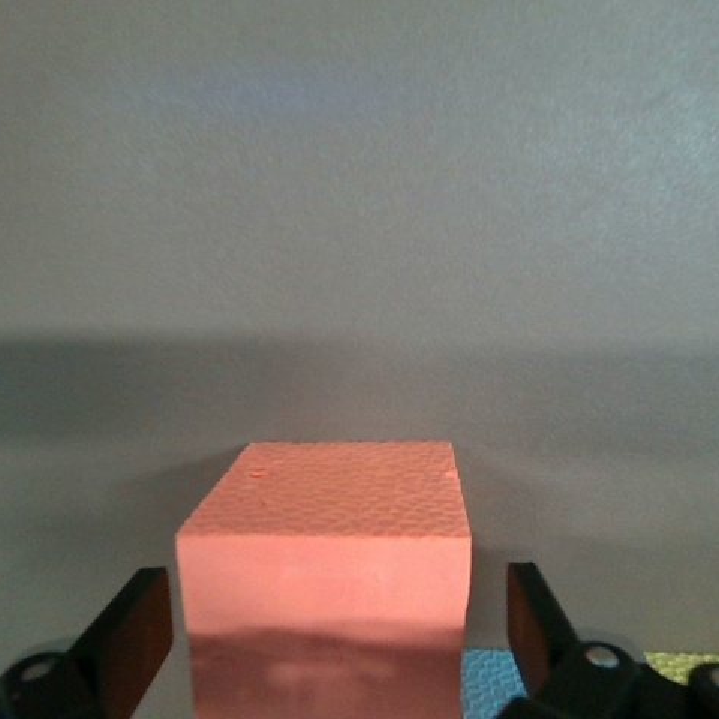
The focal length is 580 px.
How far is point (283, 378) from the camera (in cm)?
16.9
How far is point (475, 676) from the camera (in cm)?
17.5
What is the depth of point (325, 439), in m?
0.171
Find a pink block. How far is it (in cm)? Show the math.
Location: (324, 554)
Endpoints: (180, 580), (468, 580)
Apparent size = 468 − 180 = 288 px
Real size ≈ 5.7 cm
Depth = focal length × real size ÷ apparent size = 580 × 5.7 ÷ 288 = 11.5 cm
